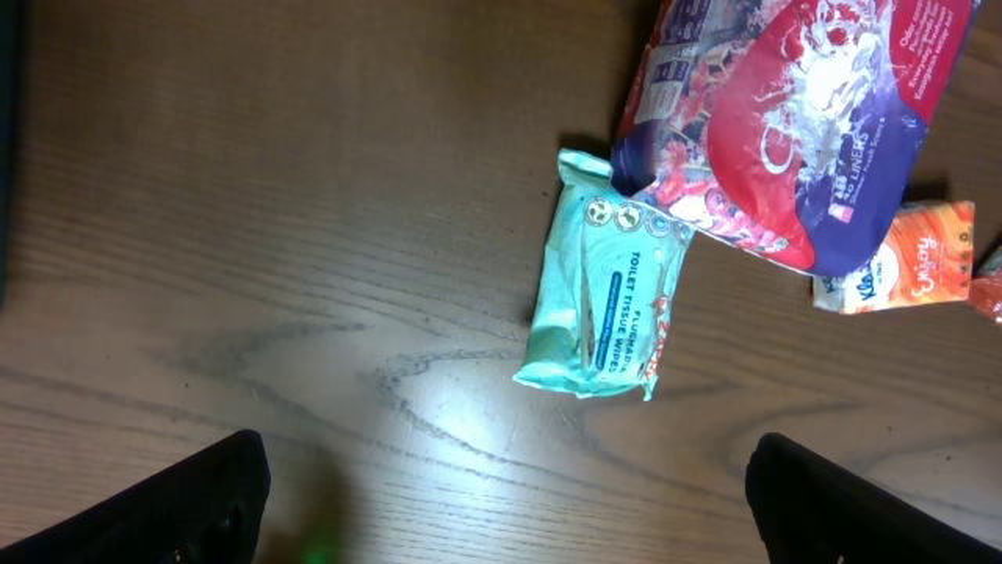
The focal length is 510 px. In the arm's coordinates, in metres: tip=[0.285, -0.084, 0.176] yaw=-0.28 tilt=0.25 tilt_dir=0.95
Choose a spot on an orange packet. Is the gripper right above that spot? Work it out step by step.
Orange packet: pixel (916, 273)
Spot straight below the gripper: (474, 268)
Offset right in the picture ≈ 0.227 m
Offset up in the picture ≈ 0.003 m
Picture right, in the arm's axes = (cos(yaw), sin(yaw)) = (cos(-0.28), sin(-0.28)) = (0.961, -0.276)
Picture up, in the arm's axes = (-sin(yaw), cos(yaw)) = (0.276, 0.961)
Move = offset right · picture right + offset up · picture up = 0.227 · (0.961, -0.276) + 0.003 · (0.276, 0.961) = (0.219, -0.060) m
Goal = tip + move = (0.285, -0.084) + (0.219, -0.060) = (0.504, -0.144) m
Distance to move = √(0.219² + (-0.060)²) = 0.227 m
Lined up (within 0.02 m)? 0.227 ≥ 0.02, so no
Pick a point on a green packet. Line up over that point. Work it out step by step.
Green packet: pixel (617, 245)
Spot straight below the gripper: (474, 268)
Offset right in the picture ≈ 0.069 m
Offset up in the picture ≈ 0.018 m
Picture right, in the arm's axes = (cos(yaw), sin(yaw)) = (cos(-0.28), sin(-0.28)) = (0.961, -0.276)
Picture up, in the arm's axes = (-sin(yaw), cos(yaw)) = (0.276, 0.961)
Move = offset right · picture right + offset up · picture up = 0.069 · (0.961, -0.276) + 0.018 · (0.276, 0.961) = (0.071, -0.002) m
Goal = tip + move = (0.285, -0.084) + (0.071, -0.002) = (0.356, -0.086) m
Distance to move = √(0.071² + (-0.002)²) = 0.071 m
Already lined up (within 0.02 m)? 0.071 ≥ 0.02, so no
